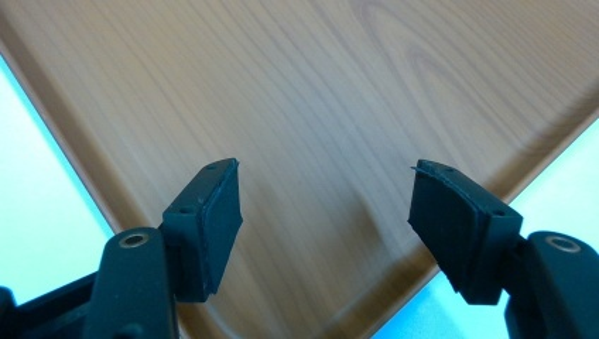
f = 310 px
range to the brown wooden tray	13.2 centimeters
